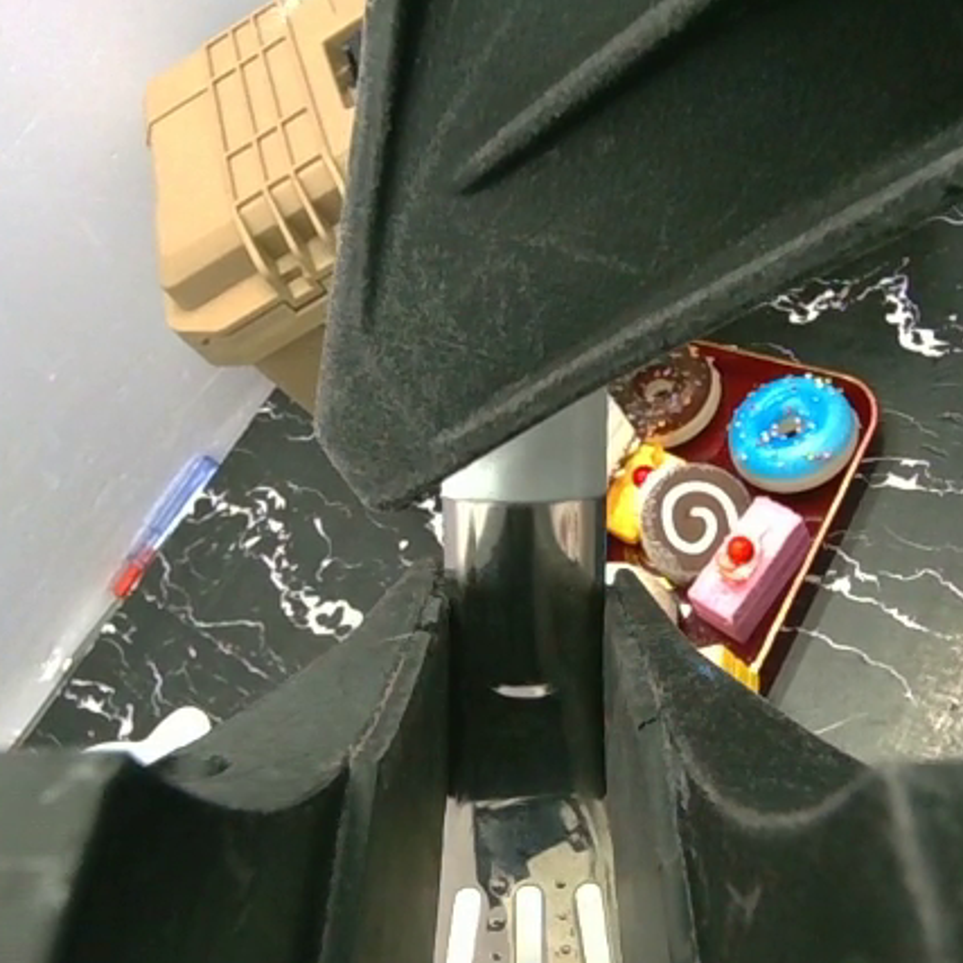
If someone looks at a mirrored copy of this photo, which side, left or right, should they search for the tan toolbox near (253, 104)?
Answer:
right
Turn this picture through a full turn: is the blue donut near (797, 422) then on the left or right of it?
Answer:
right
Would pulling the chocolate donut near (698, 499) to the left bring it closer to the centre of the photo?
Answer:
yes
